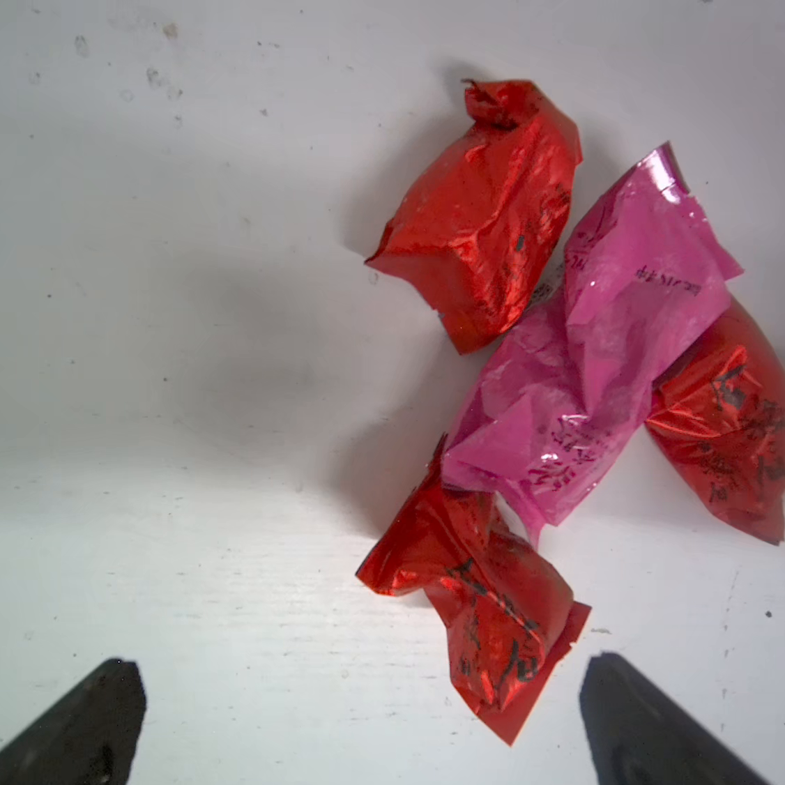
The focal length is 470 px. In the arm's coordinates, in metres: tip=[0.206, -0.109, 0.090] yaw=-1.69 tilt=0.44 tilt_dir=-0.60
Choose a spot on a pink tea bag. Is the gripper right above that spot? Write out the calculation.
Pink tea bag: pixel (552, 413)
Spot straight below the gripper: (322, 539)
Error right in the picture ≈ 0.067 m
Error up in the picture ≈ 0.046 m
Picture right, in the arm's axes = (cos(yaw), sin(yaw)) = (cos(-1.69), sin(-1.69)) = (-0.119, -0.993)
Picture up, in the arm's axes = (-sin(yaw), cos(yaw)) = (0.993, -0.119)
Move = error right × picture right + error up × picture up = 0.067 × (-0.119, -0.993) + 0.046 × (0.993, -0.119) = (0.038, -0.072) m
Goal = tip + move = (0.206, -0.109) + (0.038, -0.072) = (0.244, -0.181) m
Length of the move = √(0.038² + (-0.072)²) = 0.081 m
Lined up (within 0.02 m)? 0.081 ≥ 0.02, so no
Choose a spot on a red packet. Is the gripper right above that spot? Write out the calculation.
Red packet: pixel (450, 550)
Spot straight below the gripper: (322, 539)
Error right in the picture ≈ 0.036 m
Error up in the picture ≈ 0.006 m (measured in the arm's xy plane; from this camera angle, the point appears below the landing spot)
Picture right, in the arm's axes = (cos(yaw), sin(yaw)) = (cos(-1.69), sin(-1.69)) = (-0.119, -0.993)
Picture up, in the arm's axes = (-sin(yaw), cos(yaw)) = (0.993, -0.119)
Move = error right × picture right + error up × picture up = 0.036 × (-0.119, -0.993) + 0.006 × (0.993, -0.119) = (0.002, -0.036) m
Goal = tip + move = (0.206, -0.109) + (0.002, -0.036) = (0.208, -0.145) m
Length of the move = √(0.002² + (-0.036)²) = 0.036 m
Lined up (within 0.02 m)? 0.036 ≥ 0.02, so no
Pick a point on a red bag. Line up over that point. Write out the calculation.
Red bag: pixel (473, 231)
Spot straight below the gripper: (322, 539)
Error right in the picture ≈ 0.044 m
Error up in the picture ≈ 0.099 m
Picture right, in the arm's axes = (cos(yaw), sin(yaw)) = (cos(-1.69), sin(-1.69)) = (-0.119, -0.993)
Picture up, in the arm's axes = (-sin(yaw), cos(yaw)) = (0.993, -0.119)
Move = error right × picture right + error up × picture up = 0.044 × (-0.119, -0.993) + 0.099 × (0.993, -0.119) = (0.093, -0.055) m
Goal = tip + move = (0.206, -0.109) + (0.093, -0.055) = (0.299, -0.164) m
Length of the move = √(0.093² + (-0.055)²) = 0.108 m
Lined up before the move (within 0.02 m)? 0.108 ≥ 0.02, so no
